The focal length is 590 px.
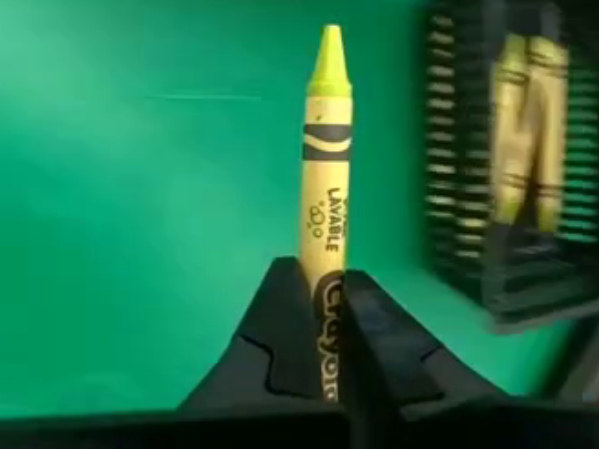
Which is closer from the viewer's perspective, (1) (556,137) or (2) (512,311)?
(2) (512,311)

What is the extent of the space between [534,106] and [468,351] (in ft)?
0.403

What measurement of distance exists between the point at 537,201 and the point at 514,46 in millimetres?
77

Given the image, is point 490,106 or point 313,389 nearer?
point 313,389

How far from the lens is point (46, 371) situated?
0.196m

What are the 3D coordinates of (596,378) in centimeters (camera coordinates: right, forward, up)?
(15.2, 31.8, -7.9)

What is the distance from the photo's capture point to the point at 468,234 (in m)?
0.244

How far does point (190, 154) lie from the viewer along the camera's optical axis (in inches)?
8.44

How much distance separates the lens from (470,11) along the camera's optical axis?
0.230 m

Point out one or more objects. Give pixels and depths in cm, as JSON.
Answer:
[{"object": "black tray", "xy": [554, 159], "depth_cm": 30.2}]

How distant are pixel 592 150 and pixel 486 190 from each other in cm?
9.7

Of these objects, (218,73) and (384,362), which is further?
(218,73)

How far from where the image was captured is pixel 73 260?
19.7cm

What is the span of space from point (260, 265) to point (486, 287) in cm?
8.7

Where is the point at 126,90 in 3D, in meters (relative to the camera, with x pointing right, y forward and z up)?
(-0.060, 0.200, 0.047)

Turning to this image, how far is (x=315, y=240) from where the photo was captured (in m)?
0.096

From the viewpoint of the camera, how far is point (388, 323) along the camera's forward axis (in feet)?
0.271

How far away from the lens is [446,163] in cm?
25.6
